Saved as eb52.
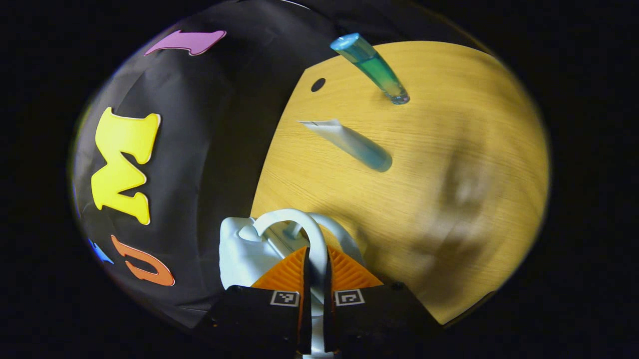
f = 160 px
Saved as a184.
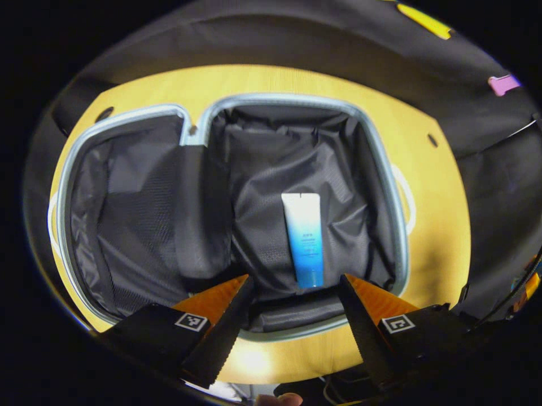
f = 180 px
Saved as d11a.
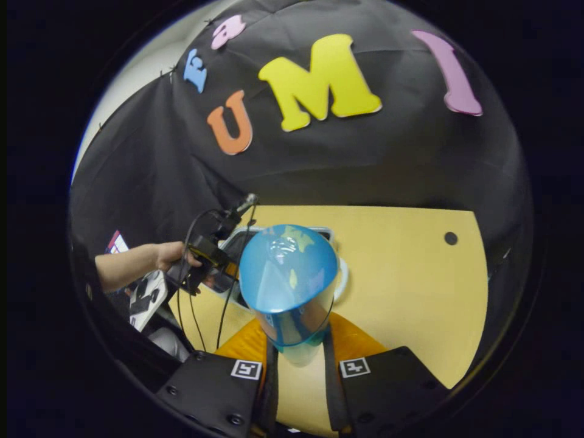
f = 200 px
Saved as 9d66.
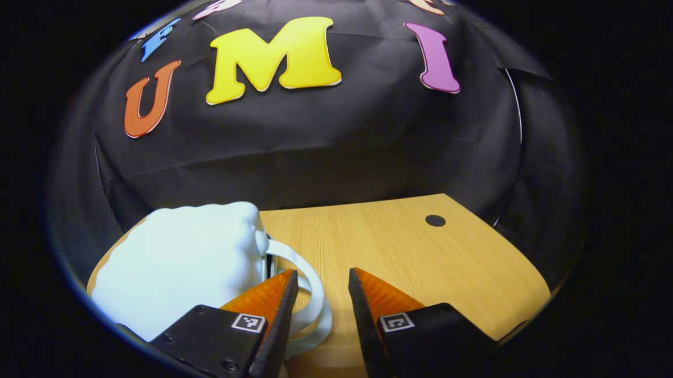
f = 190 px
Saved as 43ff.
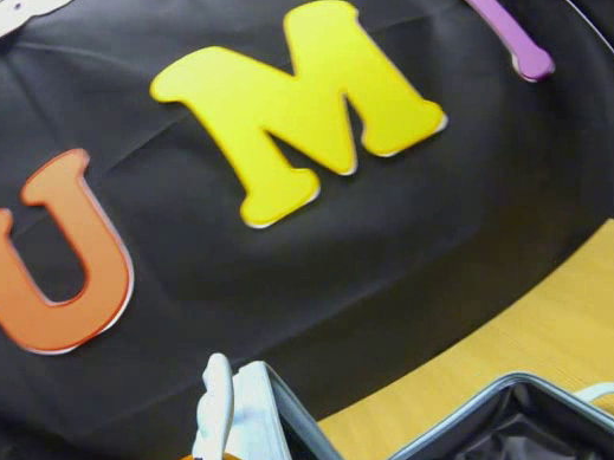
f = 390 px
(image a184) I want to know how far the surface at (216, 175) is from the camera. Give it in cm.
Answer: around 17.9 cm
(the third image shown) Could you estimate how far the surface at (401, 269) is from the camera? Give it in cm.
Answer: around 46.3 cm
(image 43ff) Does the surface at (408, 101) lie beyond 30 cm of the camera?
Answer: yes
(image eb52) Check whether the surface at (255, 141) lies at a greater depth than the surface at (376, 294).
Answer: yes
